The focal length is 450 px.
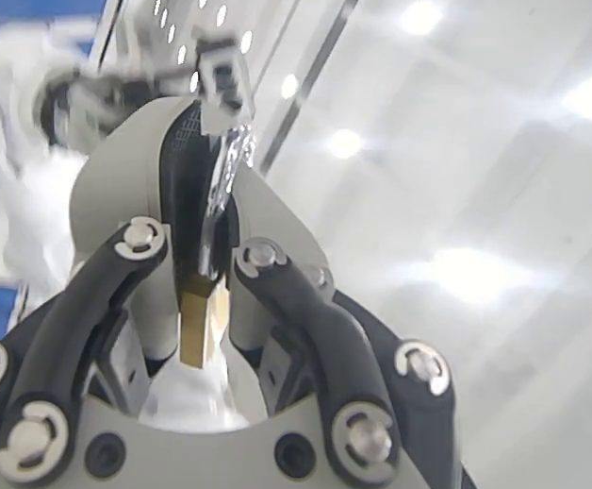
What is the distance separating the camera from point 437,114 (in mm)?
4448

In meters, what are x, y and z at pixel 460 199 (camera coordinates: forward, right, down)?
(4.403, 1.479, -0.419)

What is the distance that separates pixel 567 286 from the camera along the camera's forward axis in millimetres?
3949

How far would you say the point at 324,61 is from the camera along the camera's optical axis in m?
5.227

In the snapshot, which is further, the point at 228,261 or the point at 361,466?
the point at 228,261

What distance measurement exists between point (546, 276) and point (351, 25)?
3.098 meters

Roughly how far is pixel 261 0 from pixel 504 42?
3.215m

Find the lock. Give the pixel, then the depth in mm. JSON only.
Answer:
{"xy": [193, 328], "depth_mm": 116}

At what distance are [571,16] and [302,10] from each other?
2873mm

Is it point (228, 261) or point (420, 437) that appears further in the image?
point (228, 261)

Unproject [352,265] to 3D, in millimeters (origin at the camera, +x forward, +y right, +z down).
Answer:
(5282, 599, 214)

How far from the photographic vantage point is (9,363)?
0.072 m

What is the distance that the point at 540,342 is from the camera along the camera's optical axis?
13.528 feet

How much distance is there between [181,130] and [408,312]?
4.941 metres

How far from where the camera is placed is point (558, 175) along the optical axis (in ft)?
12.749

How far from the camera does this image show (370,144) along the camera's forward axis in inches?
195.15

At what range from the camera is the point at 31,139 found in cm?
30.0

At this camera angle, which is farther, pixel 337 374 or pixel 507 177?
pixel 507 177
